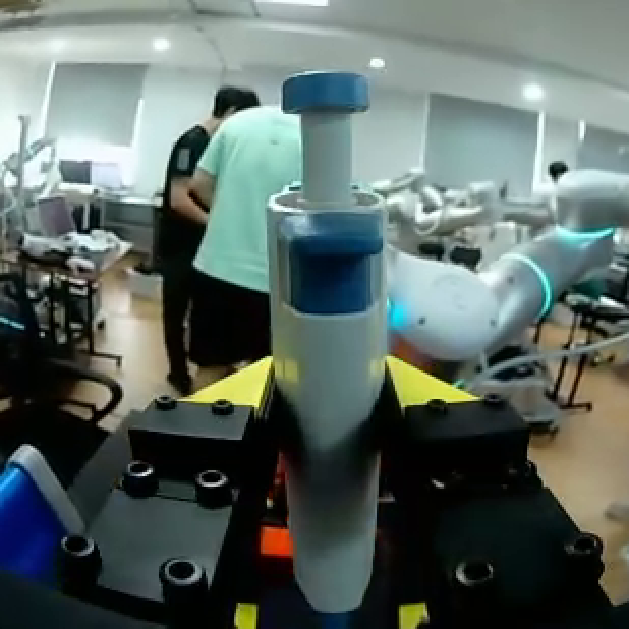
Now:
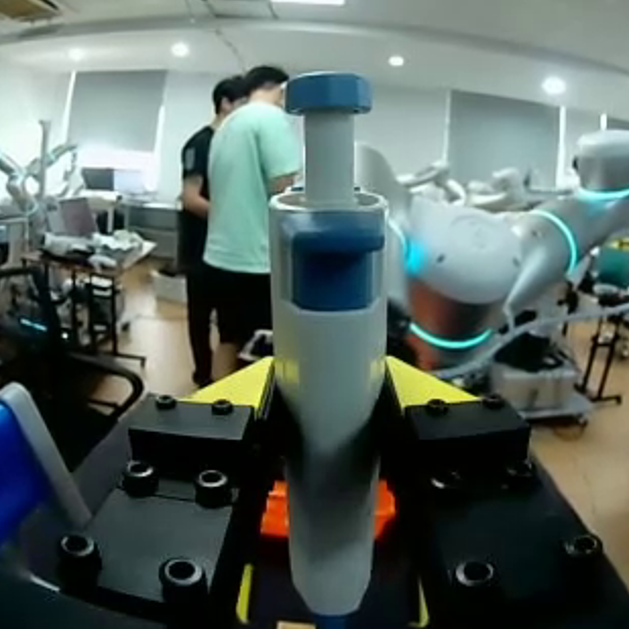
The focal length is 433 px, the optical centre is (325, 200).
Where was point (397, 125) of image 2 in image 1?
[376, 127]
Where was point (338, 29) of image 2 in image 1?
[321, 30]
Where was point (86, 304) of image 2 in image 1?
[63, 302]
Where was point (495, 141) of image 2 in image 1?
[473, 144]
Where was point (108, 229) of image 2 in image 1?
[84, 224]
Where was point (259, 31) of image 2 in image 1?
[241, 29]
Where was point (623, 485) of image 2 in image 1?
[591, 493]
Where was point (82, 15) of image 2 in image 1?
[64, 7]
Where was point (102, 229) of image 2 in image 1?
[79, 225]
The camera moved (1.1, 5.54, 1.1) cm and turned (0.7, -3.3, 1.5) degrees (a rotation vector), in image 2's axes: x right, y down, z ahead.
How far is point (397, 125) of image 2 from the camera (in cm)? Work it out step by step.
In image 1: (376, 127)
Lens distortion: small
With the camera's turn undone = (376, 127) rotated by (-0.7, 3.3, -1.5) degrees = (399, 130)
Parallax in y = 130 - 125 = 5 px, too small to triangulate
Depth ≈ 527.6 cm
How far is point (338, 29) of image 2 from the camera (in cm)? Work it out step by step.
In image 1: (321, 30)
Lens distortion: too large to triangulate
Depth ≈ 364.8 cm
